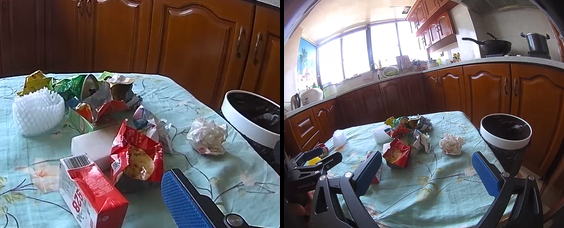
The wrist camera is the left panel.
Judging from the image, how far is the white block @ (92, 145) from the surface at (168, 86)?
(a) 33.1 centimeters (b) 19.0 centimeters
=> a
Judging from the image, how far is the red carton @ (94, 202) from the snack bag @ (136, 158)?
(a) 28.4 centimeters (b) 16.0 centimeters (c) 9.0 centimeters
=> c
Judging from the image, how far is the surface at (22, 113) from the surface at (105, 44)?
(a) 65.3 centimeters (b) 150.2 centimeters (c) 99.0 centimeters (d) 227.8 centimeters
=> c
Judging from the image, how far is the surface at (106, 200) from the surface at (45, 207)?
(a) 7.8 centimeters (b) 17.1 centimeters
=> a
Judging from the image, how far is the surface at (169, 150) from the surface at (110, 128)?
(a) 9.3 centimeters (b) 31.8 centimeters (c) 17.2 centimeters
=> a
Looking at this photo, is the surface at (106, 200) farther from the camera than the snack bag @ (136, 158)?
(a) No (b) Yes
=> a
